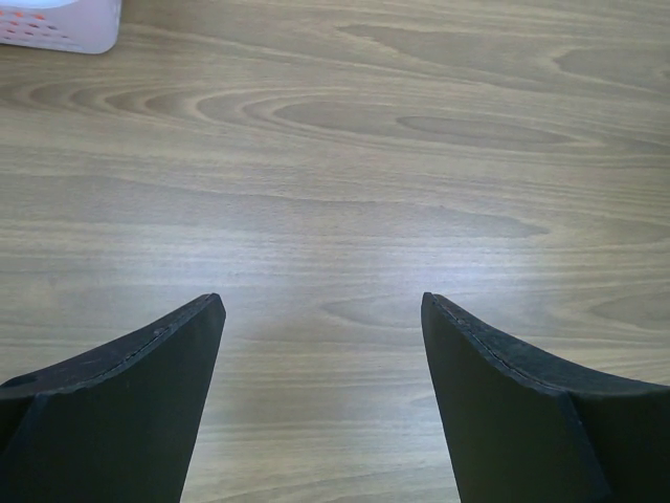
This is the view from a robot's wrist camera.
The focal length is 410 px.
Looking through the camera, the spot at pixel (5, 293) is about 10.3 inches away.
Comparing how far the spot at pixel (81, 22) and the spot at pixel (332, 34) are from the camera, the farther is the spot at pixel (332, 34).
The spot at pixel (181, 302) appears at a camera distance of 11.0 inches.
